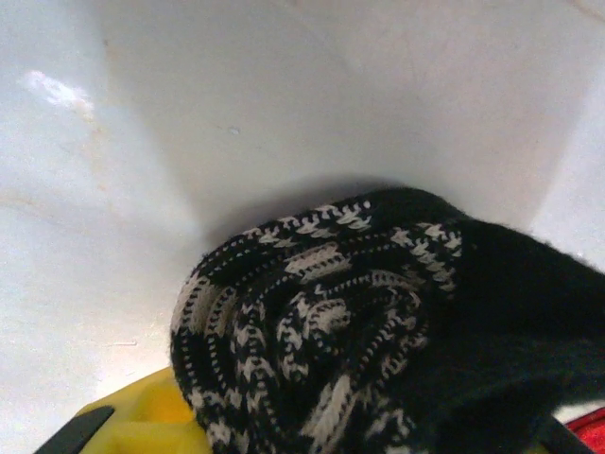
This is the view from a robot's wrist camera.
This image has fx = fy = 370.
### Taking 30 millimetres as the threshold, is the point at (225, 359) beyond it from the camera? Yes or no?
Yes

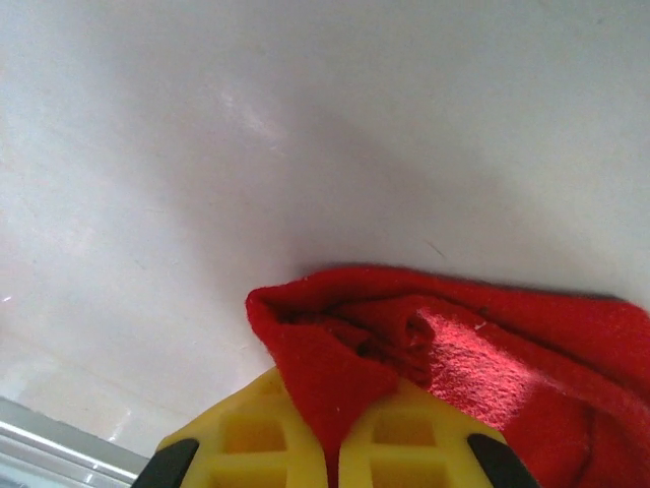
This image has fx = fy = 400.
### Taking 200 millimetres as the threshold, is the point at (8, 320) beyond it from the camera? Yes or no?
No

